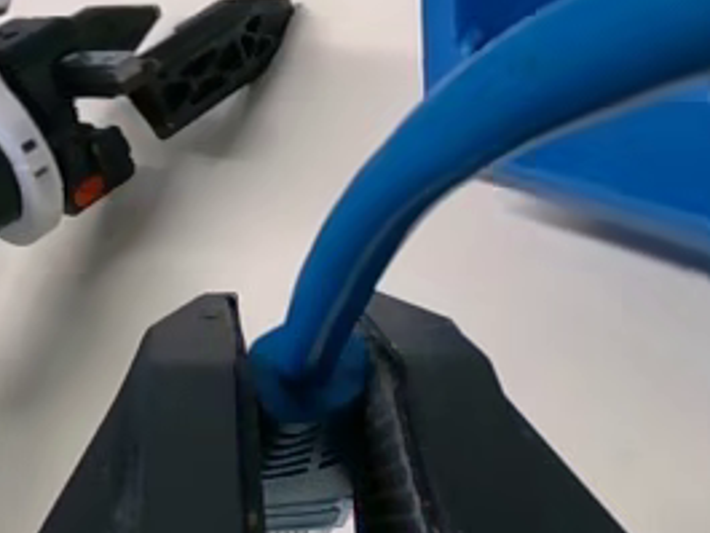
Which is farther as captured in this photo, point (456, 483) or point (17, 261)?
point (17, 261)

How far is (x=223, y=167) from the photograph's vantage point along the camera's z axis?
0.339 metres

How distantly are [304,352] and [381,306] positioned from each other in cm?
1.2

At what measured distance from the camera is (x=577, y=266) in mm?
232

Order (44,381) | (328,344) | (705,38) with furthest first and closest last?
(44,381), (328,344), (705,38)

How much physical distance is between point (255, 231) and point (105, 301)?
0.207 feet

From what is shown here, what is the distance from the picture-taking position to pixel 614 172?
179mm

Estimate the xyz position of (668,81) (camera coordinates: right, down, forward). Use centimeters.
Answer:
(1.6, -0.9, 5.6)

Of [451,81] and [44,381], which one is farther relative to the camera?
[44,381]

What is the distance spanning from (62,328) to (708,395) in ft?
0.699

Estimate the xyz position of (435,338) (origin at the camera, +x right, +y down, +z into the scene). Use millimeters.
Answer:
(6, 6, 85)

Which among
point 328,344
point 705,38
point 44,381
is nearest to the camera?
point 705,38

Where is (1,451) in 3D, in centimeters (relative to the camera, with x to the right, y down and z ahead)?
(-11.1, 5.9, 32.2)

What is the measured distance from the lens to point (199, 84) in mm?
340

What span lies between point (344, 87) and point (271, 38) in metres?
0.044

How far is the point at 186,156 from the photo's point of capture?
0.359 metres

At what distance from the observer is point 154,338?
8.3cm

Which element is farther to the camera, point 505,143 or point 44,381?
point 44,381

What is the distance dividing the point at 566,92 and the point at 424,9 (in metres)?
0.161

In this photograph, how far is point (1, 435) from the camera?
32.8 cm

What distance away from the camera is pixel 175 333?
84 mm

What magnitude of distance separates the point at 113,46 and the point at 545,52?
309mm

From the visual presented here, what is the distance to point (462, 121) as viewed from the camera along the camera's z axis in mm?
62
